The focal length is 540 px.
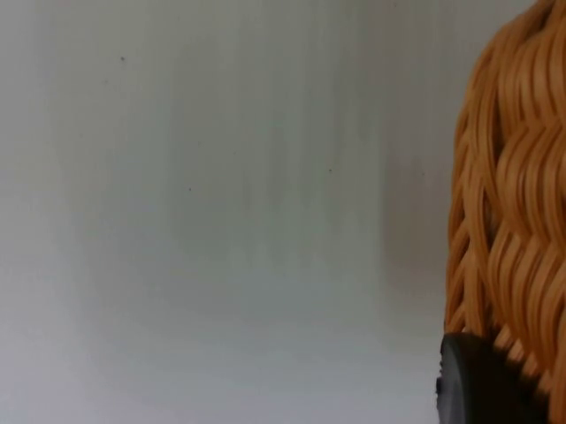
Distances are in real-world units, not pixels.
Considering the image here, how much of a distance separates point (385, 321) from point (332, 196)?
67 mm

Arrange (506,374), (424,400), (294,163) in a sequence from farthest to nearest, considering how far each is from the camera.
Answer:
(424,400) → (294,163) → (506,374)

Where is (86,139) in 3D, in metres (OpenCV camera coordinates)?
(-0.069, -0.028, 0.187)

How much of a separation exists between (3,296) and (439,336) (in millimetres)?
192

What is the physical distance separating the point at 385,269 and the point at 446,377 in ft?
0.414

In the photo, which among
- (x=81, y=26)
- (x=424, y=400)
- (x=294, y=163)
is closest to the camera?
(x=81, y=26)

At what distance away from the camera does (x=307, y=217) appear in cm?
22.7

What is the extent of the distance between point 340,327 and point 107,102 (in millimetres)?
135

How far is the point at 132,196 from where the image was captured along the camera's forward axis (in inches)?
7.75

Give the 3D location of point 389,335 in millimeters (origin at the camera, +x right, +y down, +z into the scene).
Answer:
(48, 53, 255)

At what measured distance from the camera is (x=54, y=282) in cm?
19.1

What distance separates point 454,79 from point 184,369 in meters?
0.171

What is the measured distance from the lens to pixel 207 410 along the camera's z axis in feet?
0.734

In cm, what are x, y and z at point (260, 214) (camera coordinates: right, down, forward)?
(-1.0, -0.3, 21.8)

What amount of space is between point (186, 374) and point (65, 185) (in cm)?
8.7

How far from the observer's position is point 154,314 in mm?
208

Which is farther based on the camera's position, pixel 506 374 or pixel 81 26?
pixel 81 26

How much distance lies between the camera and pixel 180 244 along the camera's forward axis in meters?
0.207

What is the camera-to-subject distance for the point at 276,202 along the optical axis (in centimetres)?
22.0

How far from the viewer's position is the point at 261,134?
8.37 inches

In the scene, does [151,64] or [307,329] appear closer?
[151,64]

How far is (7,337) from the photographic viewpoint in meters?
0.188
